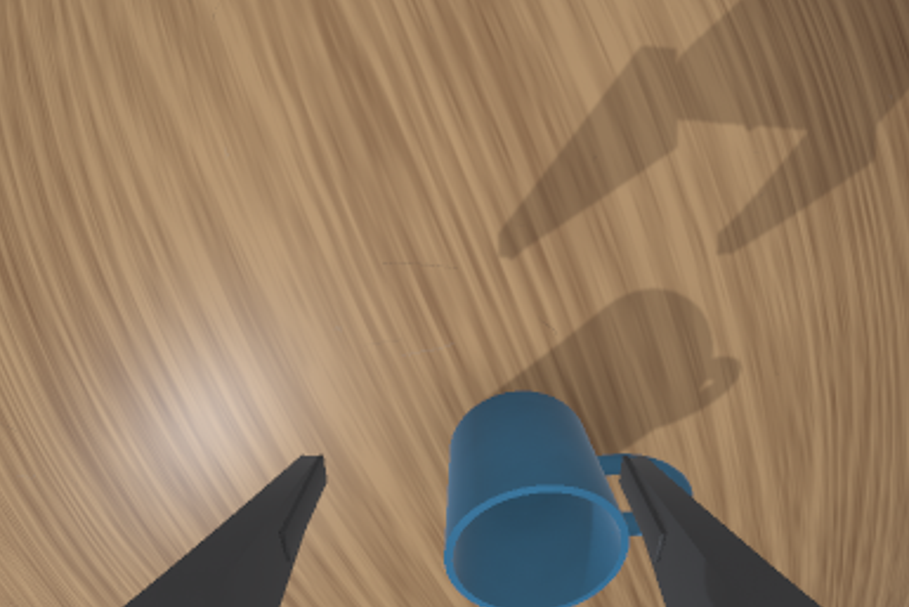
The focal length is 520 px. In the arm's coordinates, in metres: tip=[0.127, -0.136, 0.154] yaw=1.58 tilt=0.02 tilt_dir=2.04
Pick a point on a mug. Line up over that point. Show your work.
Mug: pixel (532, 532)
Spot straight below the gripper: (470, 367)
Error right in the image ≈ 0.028 m
Error up in the image ≈ -0.074 m
Image right, in the arm's axes = (cos(yaw), sin(yaw)) = (cos(1.58), sin(1.58)) = (-0.009, 1.000)
Image up, in the arm's axes = (-sin(yaw), cos(yaw)) = (-1.000, -0.009)
Move = error right · image right + error up · image up = 0.028 · (-0.009, 1.000) + (-0.074) · (-1.000, -0.009) = (0.074, 0.029) m
Target = tip + move = (0.127, -0.136) + (0.074, 0.029) = (0.201, -0.107) m
Length of the move = √(0.074² + 0.029²) = 0.079 m
Lined up already (within 0.02 m)? 0.079 ≥ 0.02, so no
